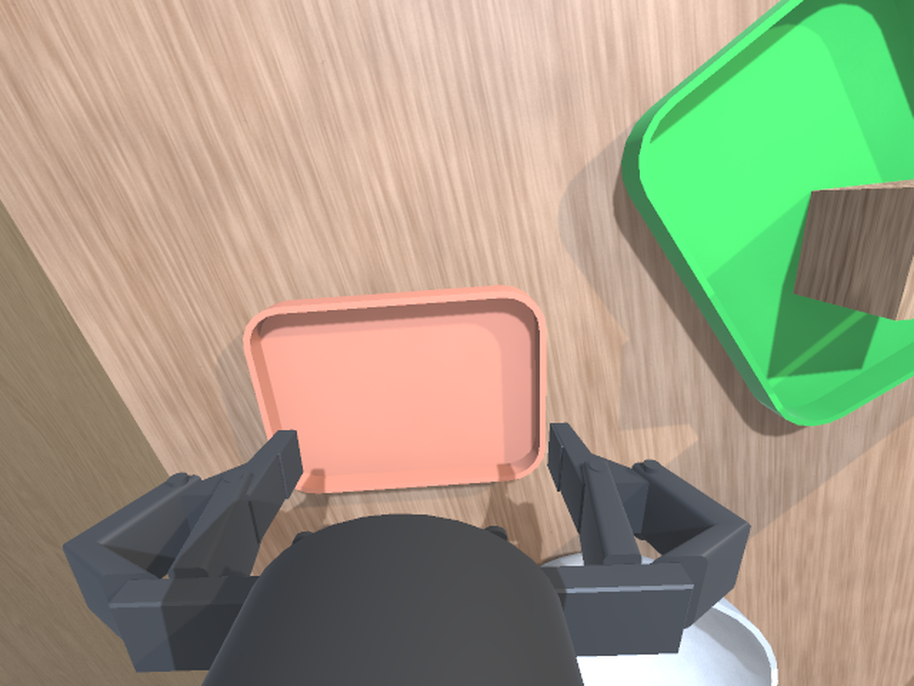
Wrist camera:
Q1. Please estimate how far the tray at 761,180 lies ahead of the gripper tips along its pointing axis. Measure in millimetres. Return JSON.
A1. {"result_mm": 58}

Q2. Is the tray at 404,386 positioned less than 30 mm from the arm's fingertips? Return JSON.
A2. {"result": false}

Q3. Which way, and how far, should the hand shift sideways to be centered on the tray at 761,180 (millimetres)? Return JSON. Use signs: + is right.
A3. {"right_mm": 142}

Q4. What is the lateral distance, with direction, from the gripper tips to the cube at 860,249 (millimetres)? Return JSON. Count right as positive.
A4. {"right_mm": 167}

Q5. Which side of the fingers is the spot at pixel 34,15 on, and how far over (millimetres)? Return JSON. Positive means right.
A5. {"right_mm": -145}

Q6. How far does the TCP still need to travel forward to reach the level of the cube at 860,249 (millimetres)? Return JSON.
A6. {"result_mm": 32}

